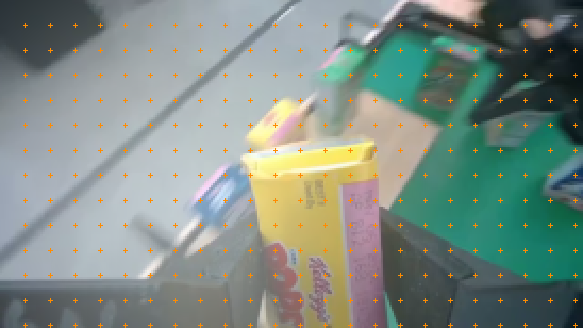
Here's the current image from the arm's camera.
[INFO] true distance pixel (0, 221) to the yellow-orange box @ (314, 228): 197.5 cm
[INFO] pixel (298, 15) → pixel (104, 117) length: 140.7 cm
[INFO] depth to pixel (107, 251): 131.3 cm
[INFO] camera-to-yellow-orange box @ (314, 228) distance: 7.9 cm
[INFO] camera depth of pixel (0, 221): 141.8 cm
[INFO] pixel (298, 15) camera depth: 203.5 cm
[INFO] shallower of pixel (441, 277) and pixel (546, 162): pixel (441, 277)
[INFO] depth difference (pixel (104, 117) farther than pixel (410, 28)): 101.4 cm
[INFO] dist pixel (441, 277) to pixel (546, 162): 58.3 cm
